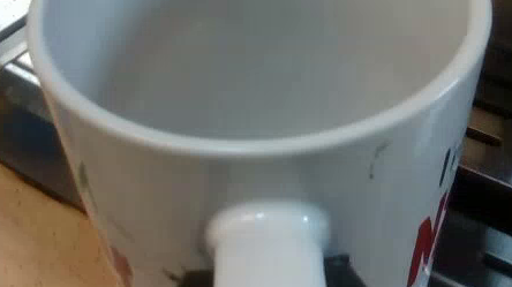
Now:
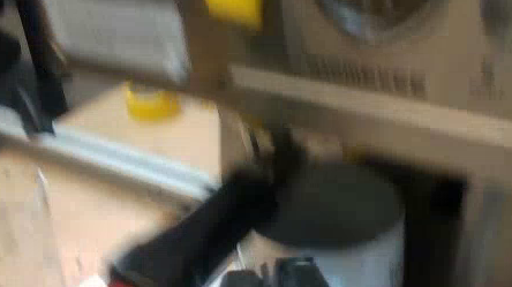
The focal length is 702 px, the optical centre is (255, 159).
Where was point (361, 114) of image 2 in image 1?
out of view
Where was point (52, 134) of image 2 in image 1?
out of view
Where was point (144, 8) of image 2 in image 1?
out of view
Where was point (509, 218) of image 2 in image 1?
out of view
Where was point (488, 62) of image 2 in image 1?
out of view
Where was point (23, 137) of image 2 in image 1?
out of view
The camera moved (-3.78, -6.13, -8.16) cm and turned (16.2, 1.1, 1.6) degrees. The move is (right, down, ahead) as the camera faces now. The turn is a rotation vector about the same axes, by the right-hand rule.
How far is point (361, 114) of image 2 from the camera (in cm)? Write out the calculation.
Match in image 1: out of view, so can't triangulate
Depth by eye ≈ 22.1 cm
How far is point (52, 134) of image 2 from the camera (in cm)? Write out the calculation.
Match in image 1: out of view, so can't triangulate
Depth by eye ≈ 70.7 cm
